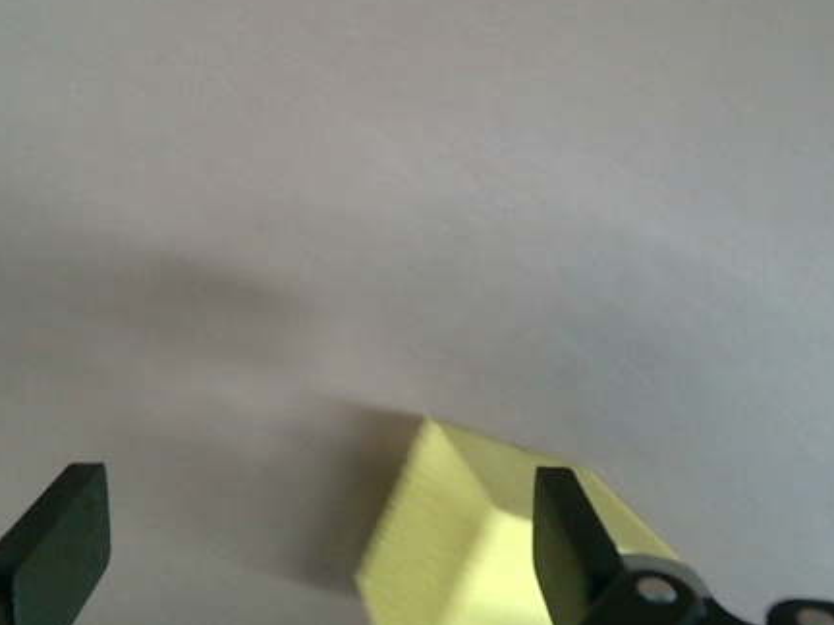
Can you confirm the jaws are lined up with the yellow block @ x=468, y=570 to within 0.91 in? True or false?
false

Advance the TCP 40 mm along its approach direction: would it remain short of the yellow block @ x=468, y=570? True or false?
false

